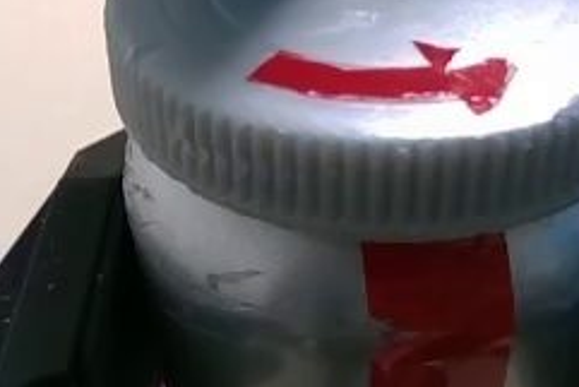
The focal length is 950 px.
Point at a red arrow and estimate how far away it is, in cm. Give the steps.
Position in the image: (481, 82)
Endpoints: (269, 59), (508, 84)
Size in the image = sqrt((508 - 269)**2 + (84 - 59)**2) = 240 px
Physical size ~ 2.2 cm
Depth = focal length * physical size / size in the image = 950 * 2.2 / 240 = 8.7 cm
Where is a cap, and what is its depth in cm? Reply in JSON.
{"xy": [390, 58], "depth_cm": 8.9}
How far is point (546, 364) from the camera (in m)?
0.096
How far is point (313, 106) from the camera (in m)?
0.083
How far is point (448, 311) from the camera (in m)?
0.089
